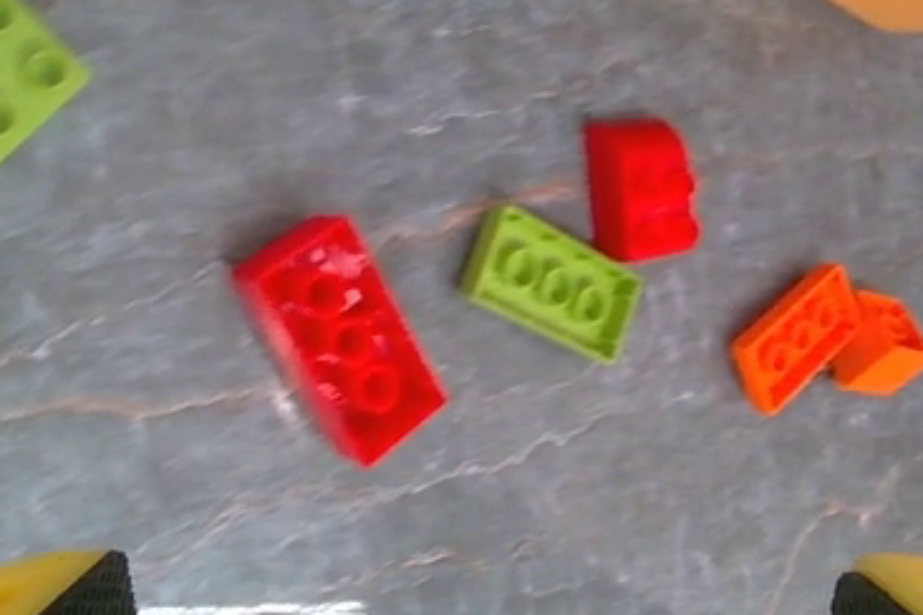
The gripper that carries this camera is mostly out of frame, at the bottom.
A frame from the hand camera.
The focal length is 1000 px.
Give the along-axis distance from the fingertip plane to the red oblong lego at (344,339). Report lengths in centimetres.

16.2

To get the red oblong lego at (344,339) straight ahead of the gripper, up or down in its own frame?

down

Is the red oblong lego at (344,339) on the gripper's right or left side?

left

